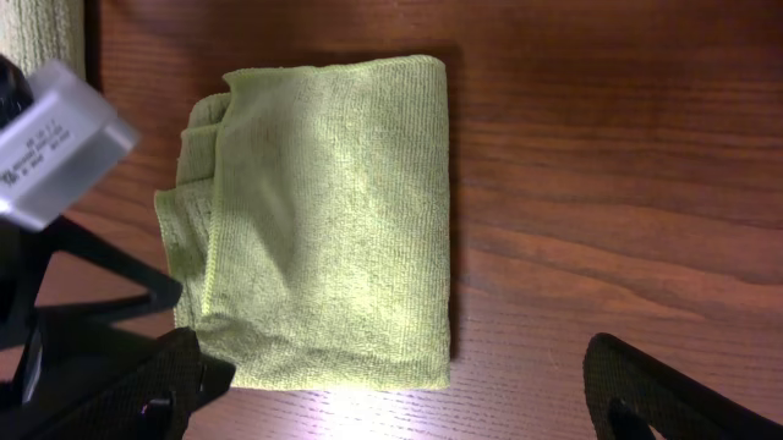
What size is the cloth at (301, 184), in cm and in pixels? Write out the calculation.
Actual size ≈ 16.6 cm
Opposite edges: (300, 68), (305, 388)
Size in the image = √((305 − 300)² + (388 − 68)²) = 320 px
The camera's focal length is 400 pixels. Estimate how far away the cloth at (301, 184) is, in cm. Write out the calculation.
Depth = focal length × actual size ÷ size in the image = 400 × 16.6 ÷ 320 = 20.8 cm
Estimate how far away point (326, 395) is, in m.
0.232
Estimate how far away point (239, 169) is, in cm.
21.3
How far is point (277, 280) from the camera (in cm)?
21.1
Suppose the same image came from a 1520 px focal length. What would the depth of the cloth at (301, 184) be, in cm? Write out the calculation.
Depth = focal length × actual size ÷ size in the image = 1520 × 16.6 ÷ 320 = 78.9 cm
